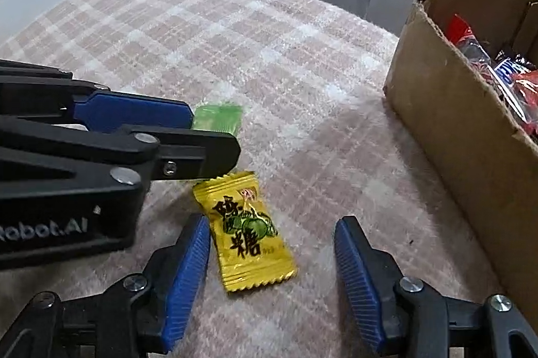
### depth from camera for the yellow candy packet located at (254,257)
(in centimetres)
11.2

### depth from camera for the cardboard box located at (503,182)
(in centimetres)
8.7

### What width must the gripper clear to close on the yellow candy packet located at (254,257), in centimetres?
2.3

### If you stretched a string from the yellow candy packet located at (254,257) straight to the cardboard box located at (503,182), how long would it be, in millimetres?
94

